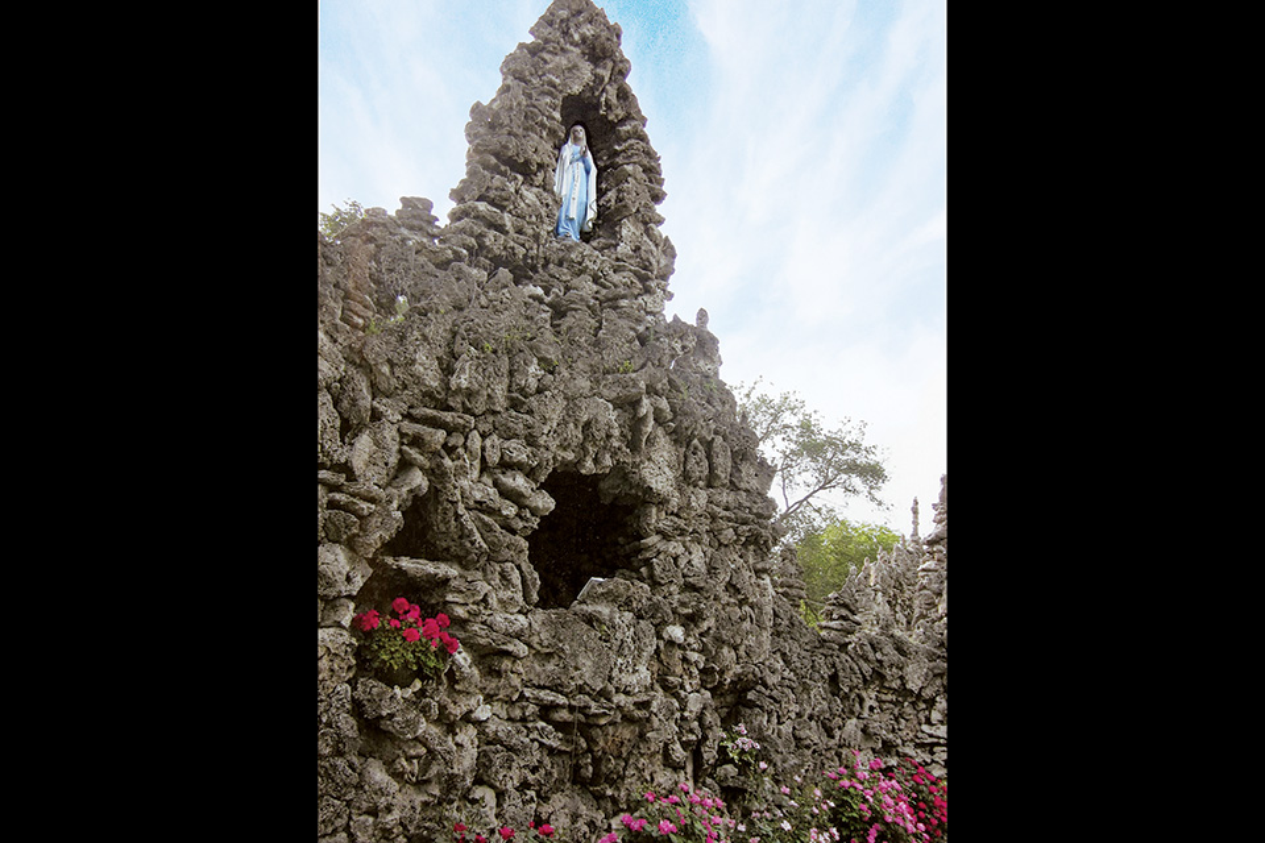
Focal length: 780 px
How far does the flowering plant seen at (405, 640) extend at its longest? Report lengths in m. 0.59 m
